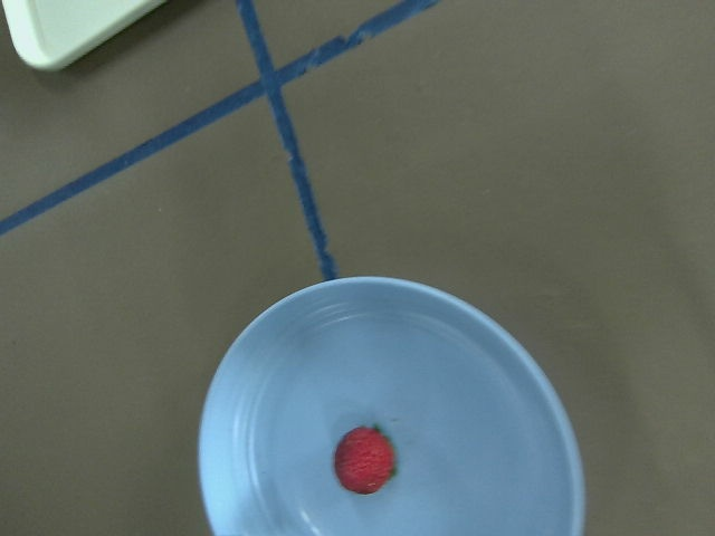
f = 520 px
From the image, the width of the strawberry is estimated at 3.2 centimeters.
The camera sees the strawberry at a depth of 25.9 centimeters.
Measured from the camera, the plate @ (393, 354) is 27.1 centimeters away.
